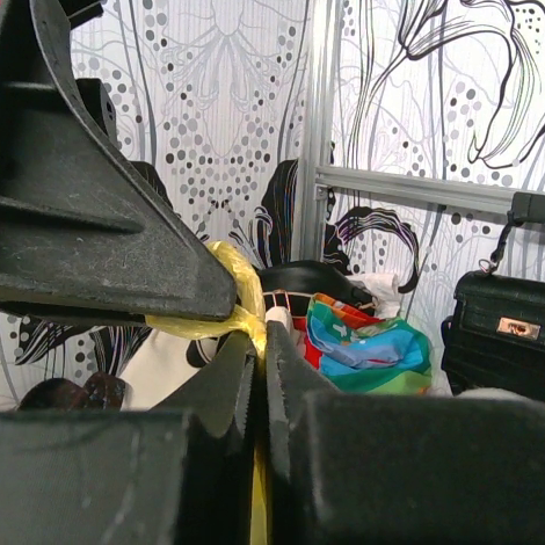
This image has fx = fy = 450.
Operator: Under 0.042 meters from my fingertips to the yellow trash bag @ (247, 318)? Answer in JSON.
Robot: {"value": true}
